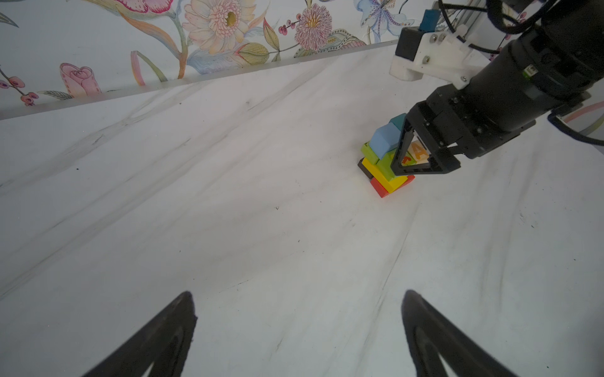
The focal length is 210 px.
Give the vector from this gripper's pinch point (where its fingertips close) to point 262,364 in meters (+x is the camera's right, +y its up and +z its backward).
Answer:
(-0.037, -0.125, -0.125)

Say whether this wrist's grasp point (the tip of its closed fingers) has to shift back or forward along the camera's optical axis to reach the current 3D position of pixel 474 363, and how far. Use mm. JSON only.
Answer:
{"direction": "back", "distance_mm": 36}

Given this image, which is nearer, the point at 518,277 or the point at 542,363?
the point at 542,363

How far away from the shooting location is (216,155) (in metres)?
0.33

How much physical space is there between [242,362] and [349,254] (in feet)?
0.53

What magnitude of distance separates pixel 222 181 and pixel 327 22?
1.344 ft

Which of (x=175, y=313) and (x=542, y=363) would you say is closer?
(x=175, y=313)

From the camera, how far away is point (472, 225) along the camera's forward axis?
31.2cm

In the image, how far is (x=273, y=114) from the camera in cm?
38.0

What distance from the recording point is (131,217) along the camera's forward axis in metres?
0.28

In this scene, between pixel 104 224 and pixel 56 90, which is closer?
pixel 104 224

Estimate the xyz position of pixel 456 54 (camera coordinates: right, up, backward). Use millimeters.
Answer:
(150, 114, -202)

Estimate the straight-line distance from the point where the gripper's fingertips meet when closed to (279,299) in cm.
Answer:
17.3

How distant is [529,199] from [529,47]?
0.30m

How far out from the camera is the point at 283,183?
0.32 m

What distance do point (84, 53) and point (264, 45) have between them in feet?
1.01

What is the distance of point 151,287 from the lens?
0.795 ft

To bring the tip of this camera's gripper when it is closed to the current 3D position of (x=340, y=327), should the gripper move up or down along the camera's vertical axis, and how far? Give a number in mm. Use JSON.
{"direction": "down", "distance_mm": 102}

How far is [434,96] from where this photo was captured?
19.8cm

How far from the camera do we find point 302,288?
0.26 m

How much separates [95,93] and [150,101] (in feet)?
0.41

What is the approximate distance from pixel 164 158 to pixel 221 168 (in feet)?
0.28

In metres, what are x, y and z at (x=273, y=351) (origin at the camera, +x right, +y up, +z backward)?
(-0.027, -0.168, -0.225)

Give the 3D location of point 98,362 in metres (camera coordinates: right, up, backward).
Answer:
(-0.198, -0.166, -0.209)

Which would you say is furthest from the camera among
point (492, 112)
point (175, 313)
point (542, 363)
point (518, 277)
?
point (518, 277)

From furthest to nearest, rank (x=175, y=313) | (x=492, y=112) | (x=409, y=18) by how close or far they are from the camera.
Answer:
(x=409, y=18) → (x=492, y=112) → (x=175, y=313)

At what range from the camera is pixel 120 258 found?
0.25m
